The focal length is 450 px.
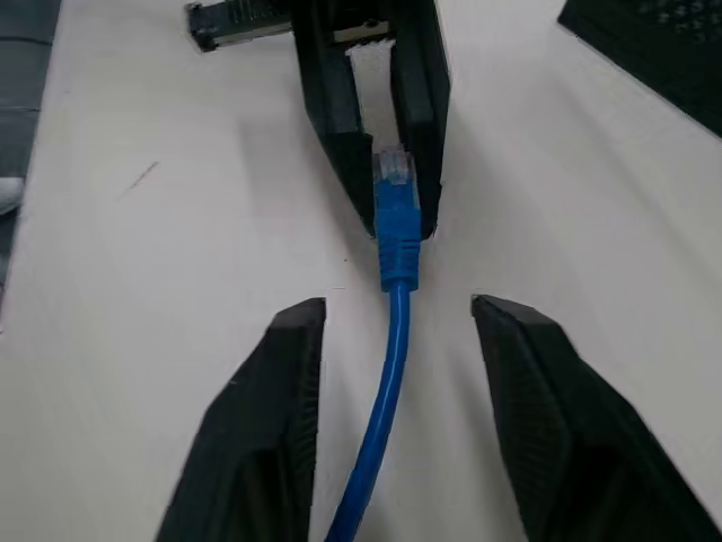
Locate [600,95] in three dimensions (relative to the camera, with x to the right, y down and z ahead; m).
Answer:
(0.130, -0.093, 0.233)

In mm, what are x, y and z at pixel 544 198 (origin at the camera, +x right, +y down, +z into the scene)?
(82, -31, 191)

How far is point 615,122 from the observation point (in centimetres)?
22.3

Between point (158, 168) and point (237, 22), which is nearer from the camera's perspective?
point (237, 22)

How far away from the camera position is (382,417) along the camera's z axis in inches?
3.61

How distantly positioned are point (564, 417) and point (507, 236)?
0.405ft

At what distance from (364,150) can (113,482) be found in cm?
11.7

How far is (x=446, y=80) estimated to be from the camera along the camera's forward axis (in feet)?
0.42

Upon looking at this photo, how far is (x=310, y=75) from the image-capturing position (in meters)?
0.13

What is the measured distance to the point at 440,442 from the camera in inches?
5.20

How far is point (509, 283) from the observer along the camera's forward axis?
0.543ft

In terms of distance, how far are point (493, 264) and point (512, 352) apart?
9.5 centimetres

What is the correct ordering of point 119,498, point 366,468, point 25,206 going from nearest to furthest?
point 366,468
point 119,498
point 25,206

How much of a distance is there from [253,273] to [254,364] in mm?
89

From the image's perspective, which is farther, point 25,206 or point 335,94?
point 25,206

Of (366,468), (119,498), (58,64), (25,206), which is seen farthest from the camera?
(58,64)

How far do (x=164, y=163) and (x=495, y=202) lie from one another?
0.14m

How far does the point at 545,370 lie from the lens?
2.73 inches

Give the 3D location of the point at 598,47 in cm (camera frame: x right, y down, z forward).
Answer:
(13.5, -12.4, 24.4)

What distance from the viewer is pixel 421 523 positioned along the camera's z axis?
12.1 cm

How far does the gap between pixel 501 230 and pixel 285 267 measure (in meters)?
0.09

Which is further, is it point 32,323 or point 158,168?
point 158,168

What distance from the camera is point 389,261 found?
110 millimetres
